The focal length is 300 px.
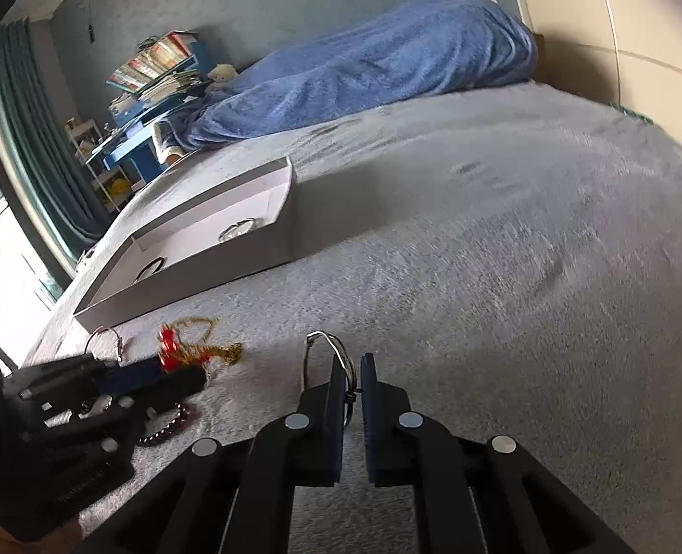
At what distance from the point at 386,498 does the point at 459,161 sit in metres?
0.316

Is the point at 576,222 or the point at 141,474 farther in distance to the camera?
the point at 576,222

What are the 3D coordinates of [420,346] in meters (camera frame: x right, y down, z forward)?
(0.039, 0.034, 0.141)

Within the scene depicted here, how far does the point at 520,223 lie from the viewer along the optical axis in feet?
0.607

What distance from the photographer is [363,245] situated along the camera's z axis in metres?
0.221

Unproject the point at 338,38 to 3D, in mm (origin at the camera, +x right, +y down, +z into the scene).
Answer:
(-19, -923, 866)

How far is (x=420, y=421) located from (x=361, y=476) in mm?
48

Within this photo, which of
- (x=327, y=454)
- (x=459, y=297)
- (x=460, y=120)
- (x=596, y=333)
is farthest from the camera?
(x=460, y=120)

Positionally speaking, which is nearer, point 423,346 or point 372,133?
point 423,346

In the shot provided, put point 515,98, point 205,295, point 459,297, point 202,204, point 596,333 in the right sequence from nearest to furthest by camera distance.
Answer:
point 596,333 < point 459,297 < point 205,295 < point 202,204 < point 515,98

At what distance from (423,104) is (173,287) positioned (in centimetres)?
67.1

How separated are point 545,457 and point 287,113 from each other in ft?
3.356

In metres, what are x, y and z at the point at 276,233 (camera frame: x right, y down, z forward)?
(-0.048, -0.033, 0.218)

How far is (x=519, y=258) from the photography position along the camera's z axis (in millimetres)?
161

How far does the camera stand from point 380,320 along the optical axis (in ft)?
0.530

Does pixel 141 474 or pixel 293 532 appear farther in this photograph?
pixel 141 474

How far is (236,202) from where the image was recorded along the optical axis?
0.385m

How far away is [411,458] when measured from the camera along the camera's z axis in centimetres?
6.6

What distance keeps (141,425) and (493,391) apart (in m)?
0.159

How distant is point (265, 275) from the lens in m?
0.231

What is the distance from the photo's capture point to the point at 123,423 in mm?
87

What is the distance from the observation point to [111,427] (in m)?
0.081

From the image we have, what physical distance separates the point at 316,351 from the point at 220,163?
0.731m
